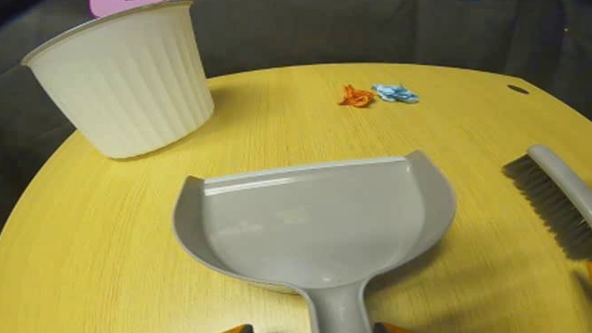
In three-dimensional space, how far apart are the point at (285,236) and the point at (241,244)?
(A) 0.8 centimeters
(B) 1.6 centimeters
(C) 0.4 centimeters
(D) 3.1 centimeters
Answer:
D
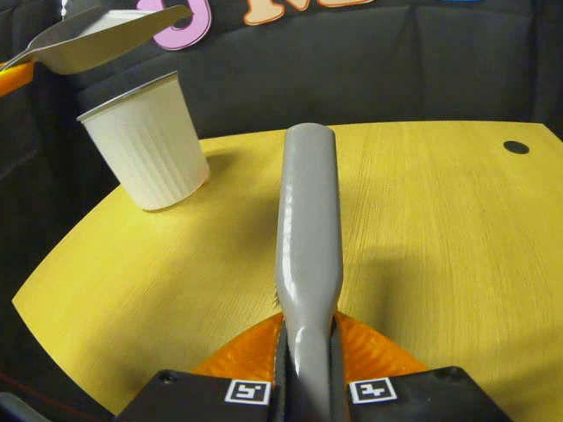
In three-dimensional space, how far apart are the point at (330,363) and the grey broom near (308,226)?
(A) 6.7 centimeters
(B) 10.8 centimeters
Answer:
A
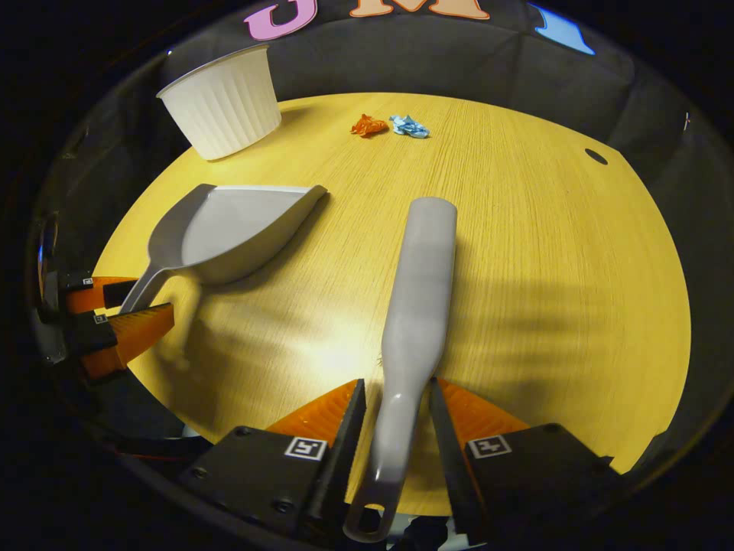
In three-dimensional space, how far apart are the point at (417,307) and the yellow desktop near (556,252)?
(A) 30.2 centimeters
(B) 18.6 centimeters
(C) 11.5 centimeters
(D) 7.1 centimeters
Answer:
B
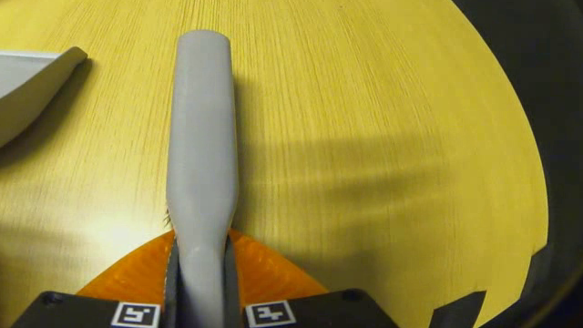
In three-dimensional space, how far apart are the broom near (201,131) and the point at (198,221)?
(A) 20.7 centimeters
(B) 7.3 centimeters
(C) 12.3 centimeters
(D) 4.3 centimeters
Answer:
D
